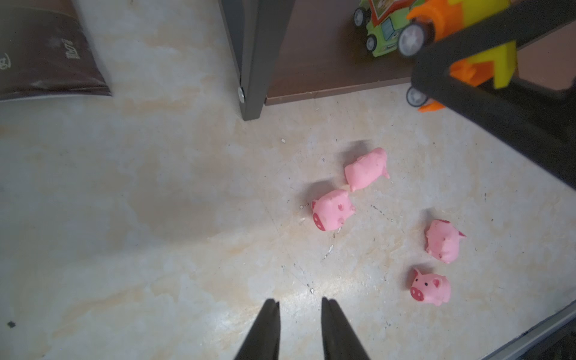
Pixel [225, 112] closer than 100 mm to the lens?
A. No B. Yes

A.

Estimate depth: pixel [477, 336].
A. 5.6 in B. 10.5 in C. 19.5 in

B.

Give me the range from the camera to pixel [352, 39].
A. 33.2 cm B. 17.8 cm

B.

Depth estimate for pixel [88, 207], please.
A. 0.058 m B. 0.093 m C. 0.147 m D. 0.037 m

C.

